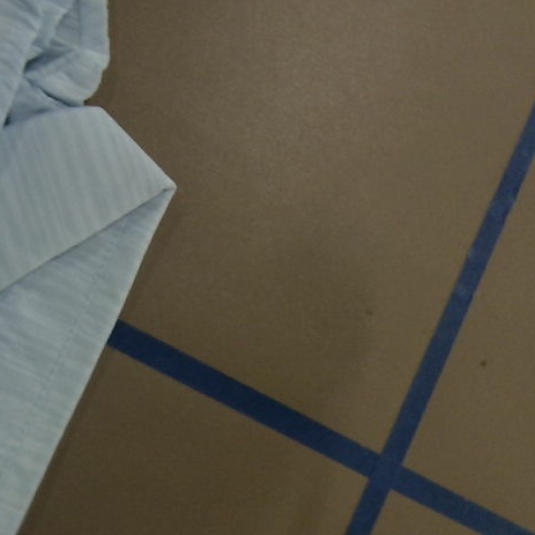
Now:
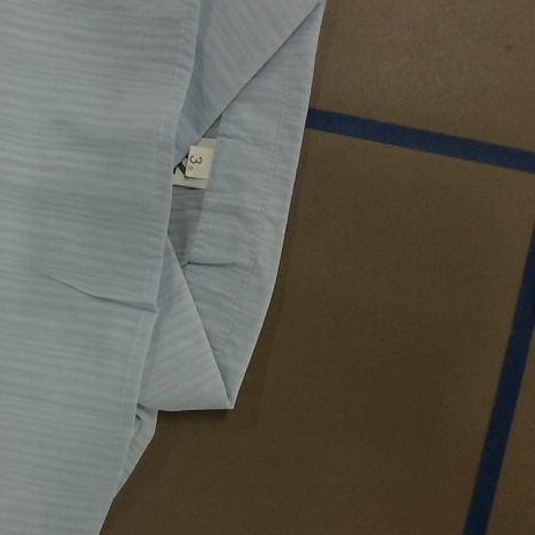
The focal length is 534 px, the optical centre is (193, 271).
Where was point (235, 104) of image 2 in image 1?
[14, 289]
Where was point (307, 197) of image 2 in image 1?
[82, 444]
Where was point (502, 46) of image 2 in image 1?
[361, 307]
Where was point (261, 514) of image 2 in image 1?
out of view
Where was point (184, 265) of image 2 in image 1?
out of view
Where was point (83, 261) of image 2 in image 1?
out of view
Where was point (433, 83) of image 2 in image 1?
[277, 331]
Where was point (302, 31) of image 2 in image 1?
[135, 218]
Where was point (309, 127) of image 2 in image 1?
[111, 346]
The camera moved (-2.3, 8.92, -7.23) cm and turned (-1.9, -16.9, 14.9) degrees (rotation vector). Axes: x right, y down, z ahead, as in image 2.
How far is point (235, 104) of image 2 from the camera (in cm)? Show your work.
In image 1: (14, 289)
Lens distortion: small
With the camera's turn undone = (14, 289) rotated by (1.9, 16.9, -14.9) degrees = (184, 294)
Disparity in y = 294 - 104 = 190 px
Pixels from centre = 294 - 271 = 23 px
Depth = (focal length × move down - pixels from centre × move ahead) / disparity = (534 × 8.92 - 23 × (-7.23)) / 190 = (4763.28 - (-166.29)) / 190 = 4929.57 / 190 = 25.9 cm
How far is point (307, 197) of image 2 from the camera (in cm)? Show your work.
In image 1: (82, 444)
Lens distortion: small
With the camera's turn undone = (82, 444) rotated by (1.9, 16.9, -14.9) degrees = (285, 426)
Disparity in y = 426 - 197 = 229 px
Pixels from centre = 426 - 271 = 155 px
Depth = (focal length × move down - pixels from centre × move ahead) / disparity = (534 × 8.92 - 155 × (-7.23)) / 229 = (4763.28 - (-1120.65)) / 229 = 5883.93 / 229 = 25.7 cm
